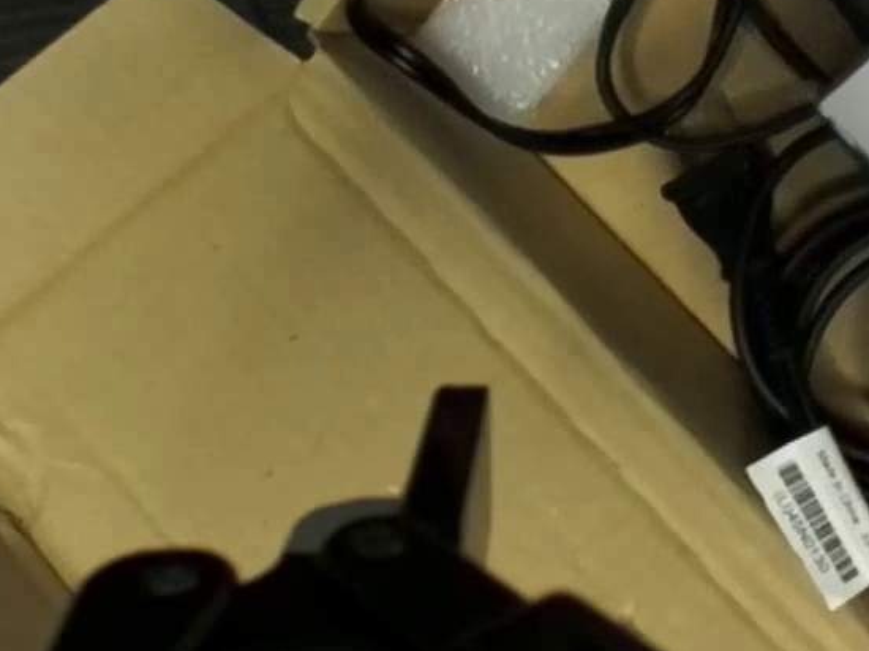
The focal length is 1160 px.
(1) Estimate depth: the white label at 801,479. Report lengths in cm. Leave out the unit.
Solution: 22.9
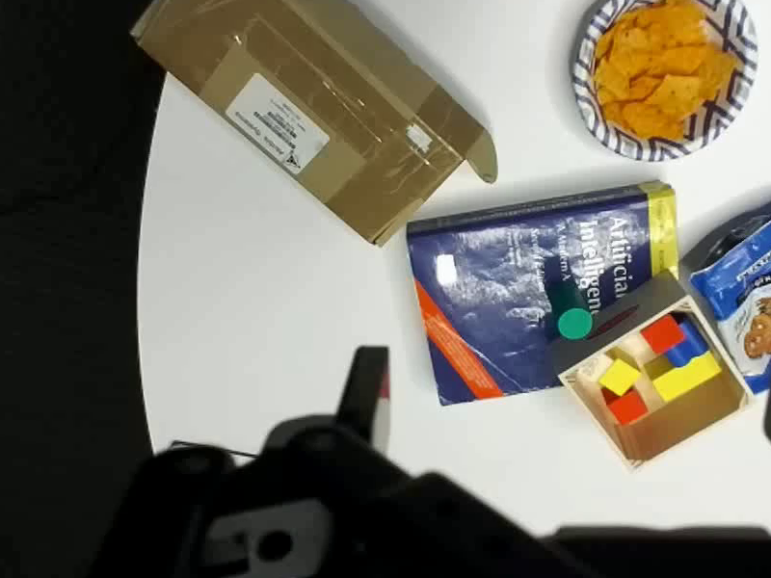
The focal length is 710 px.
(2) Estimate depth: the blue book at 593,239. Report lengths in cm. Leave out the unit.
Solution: 63.9
